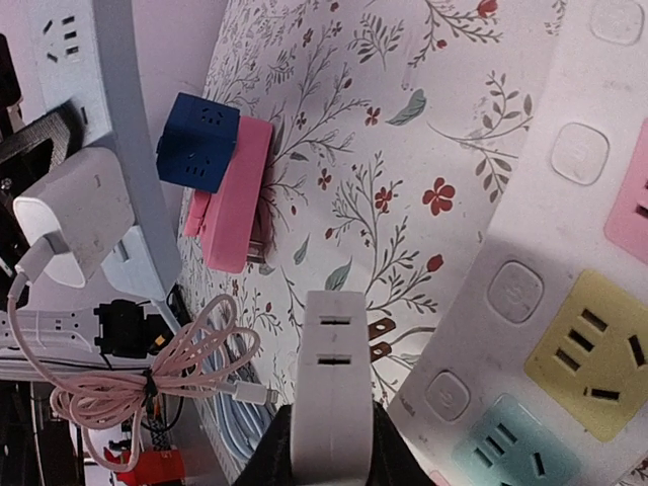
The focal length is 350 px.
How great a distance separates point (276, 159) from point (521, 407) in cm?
25.4

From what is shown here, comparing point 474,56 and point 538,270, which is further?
point 474,56

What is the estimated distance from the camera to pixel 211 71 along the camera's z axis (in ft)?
1.772

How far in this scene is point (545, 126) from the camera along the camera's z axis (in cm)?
7.9

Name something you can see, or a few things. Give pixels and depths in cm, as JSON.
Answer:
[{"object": "socket", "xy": [527, 182], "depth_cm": 8.4}, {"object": "white charger", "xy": [76, 209], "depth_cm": 10.1}, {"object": "blue cube", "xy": [197, 142], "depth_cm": 25.2}, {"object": "white plug", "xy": [332, 354], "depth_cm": 8.1}, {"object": "pink block", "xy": [238, 192], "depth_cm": 26.9}]

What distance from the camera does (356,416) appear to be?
2.64 inches

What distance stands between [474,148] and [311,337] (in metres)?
0.101

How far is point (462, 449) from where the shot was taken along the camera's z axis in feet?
0.303

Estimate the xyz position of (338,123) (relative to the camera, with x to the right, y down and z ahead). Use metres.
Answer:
(0.008, -0.075, 0.211)

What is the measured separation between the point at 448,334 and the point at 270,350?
19.9 cm

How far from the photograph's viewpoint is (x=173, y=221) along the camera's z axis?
675 mm

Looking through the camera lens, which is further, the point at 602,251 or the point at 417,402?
the point at 417,402

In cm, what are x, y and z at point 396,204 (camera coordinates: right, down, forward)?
(3.5, -1.8, 16.8)

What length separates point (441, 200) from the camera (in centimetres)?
14.4

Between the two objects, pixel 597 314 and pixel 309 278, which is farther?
pixel 309 278

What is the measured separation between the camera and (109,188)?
0.118 m

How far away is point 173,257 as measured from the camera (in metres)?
0.176

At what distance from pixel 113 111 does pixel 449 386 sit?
15.9 cm
